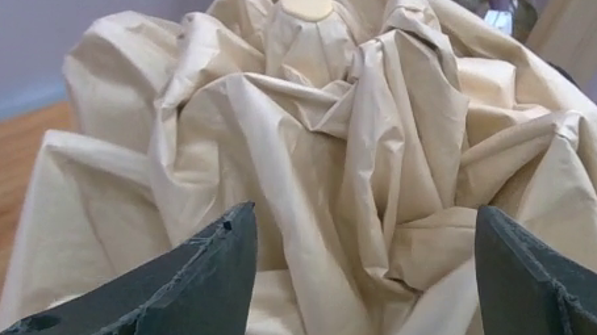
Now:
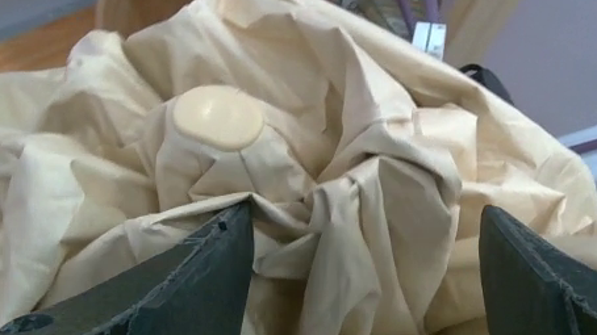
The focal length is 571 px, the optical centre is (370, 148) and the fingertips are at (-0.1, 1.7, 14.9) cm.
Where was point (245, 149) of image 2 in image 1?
[319, 21]
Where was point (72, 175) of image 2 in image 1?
[216, 37]
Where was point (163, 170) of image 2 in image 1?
[271, 38]
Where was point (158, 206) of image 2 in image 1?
[265, 75]
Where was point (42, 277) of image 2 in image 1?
[187, 87]
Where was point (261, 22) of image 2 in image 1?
out of view
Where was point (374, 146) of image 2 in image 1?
[394, 22]
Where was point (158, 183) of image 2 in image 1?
[267, 54]
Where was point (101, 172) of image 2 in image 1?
[234, 41]
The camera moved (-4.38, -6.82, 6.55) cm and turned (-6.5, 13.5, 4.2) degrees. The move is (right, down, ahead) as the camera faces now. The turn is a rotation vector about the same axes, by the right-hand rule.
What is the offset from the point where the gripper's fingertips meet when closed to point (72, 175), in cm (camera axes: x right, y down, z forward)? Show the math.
Match in image 1: (216, 37)
Lens distortion: small
Corrected for the turn = (216, 37) rotated by (6.5, -13.5, -4.2) degrees = (39, -29)
Shift in y = -29 - 175 = -204 px
Pixels from centre = -29 - 148 = -177 px
Depth = (focal length * move down - pixels from centre * move ahead) / shift = (571 * (-6.82) - (-177) * 6.55) / (-204) = (-3894.22 - (-1159.35)) / (-204) = -2734.87 / (-204) = 13.4 cm
Right of the camera = (x - centre x) * depth / focal length = (72 - 370) * 13.4 / 571 = -7.0 cm
Down from the camera = (y - centre y) * depth / focal length = (175 - 148) * 13.4 / 571 = 0.6 cm
Offset = (right, down, depth) - fingertips = (-7.0, 0.6, 13.4) - (-0.1, 1.7, 14.9) = (-6.9, -1.1, -1.5) cm
Would the fingertips close on that exact spot? no
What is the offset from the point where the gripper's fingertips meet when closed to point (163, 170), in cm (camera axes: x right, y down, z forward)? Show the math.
Match in image 1: (271, 38)
Lens distortion: small
Corrected for the turn = (271, 38) rotated by (6.5, -13.5, -4.2) degrees = (107, -29)
Shift in y = -29 - 170 = -199 px
Pixels from centre = -29 - 148 = -177 px
Depth = (focal length * move down - pixels from centre * move ahead) / shift = (571 * (-6.82) - (-177) * 6.55) / (-199) = (-3894.22 - (-1159.35)) / (-199) = -2734.87 / (-199) = 13.7 cm
Right of the camera = (x - centre x) * depth / focal length = (163 - 370) * 13.7 / 571 = -5.0 cm
Down from the camera = (y - centre y) * depth / focal length = (170 - 148) * 13.7 / 571 = 0.5 cm
Offset = (right, down, depth) - fingertips = (-5.0, 0.5, 13.7) - (-0.1, 1.7, 14.9) = (-4.9, -1.2, -1.2) cm
Would the fingertips close on that exact spot? maybe
